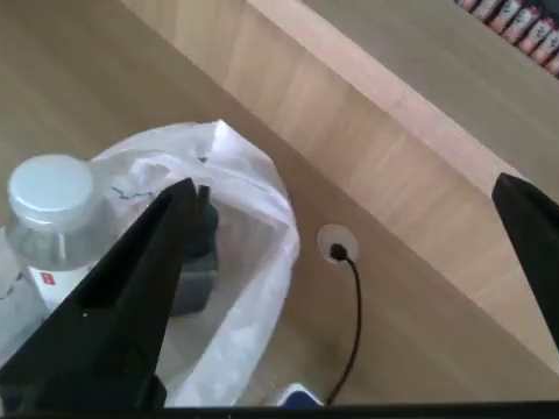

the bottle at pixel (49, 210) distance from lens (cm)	20.4
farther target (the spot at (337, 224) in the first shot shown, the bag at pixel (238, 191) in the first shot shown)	spot at (337, 224) in the first shot shown
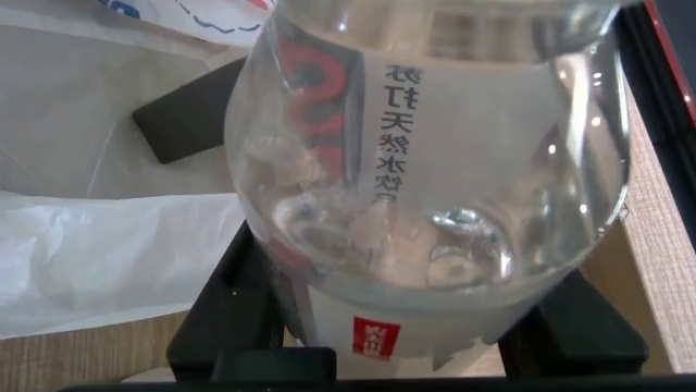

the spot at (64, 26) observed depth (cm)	17.2
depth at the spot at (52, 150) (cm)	16.5
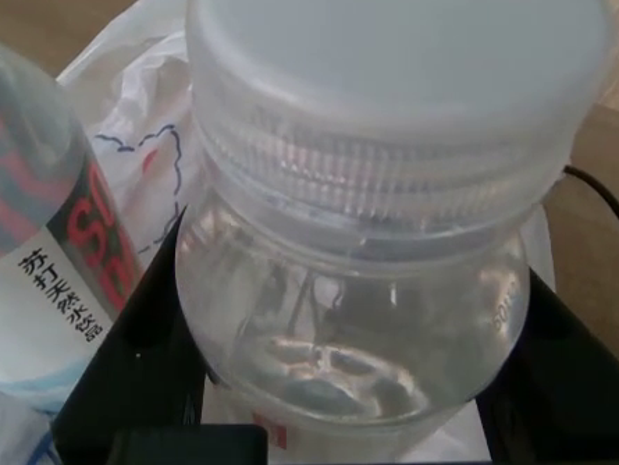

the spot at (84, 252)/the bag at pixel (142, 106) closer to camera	spot at (84, 252)
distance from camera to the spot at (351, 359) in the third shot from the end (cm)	39.5
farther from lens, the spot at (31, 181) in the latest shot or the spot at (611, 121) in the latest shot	spot at (611, 121) in the latest shot
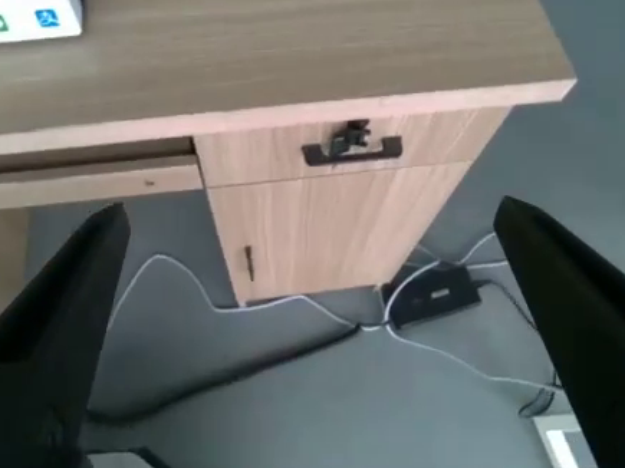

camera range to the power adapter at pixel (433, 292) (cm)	112.1
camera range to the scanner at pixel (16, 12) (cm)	36.8
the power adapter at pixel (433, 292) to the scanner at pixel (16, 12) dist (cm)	97.3
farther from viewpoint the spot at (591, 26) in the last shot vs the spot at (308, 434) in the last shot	spot at (591, 26) in the last shot
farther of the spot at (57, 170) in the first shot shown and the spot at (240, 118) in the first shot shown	spot at (240, 118) in the first shot shown
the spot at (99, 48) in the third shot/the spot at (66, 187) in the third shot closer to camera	spot at (66, 187) in the third shot
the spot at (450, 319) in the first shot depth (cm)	46.2
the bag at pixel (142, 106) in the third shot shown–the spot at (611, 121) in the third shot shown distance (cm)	29.3
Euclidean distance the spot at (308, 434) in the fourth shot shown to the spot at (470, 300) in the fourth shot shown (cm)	48.3
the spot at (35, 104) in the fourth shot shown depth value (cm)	37.2
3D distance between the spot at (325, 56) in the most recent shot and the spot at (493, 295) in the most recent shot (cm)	90.6
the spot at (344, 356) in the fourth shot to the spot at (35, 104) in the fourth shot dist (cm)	84.5
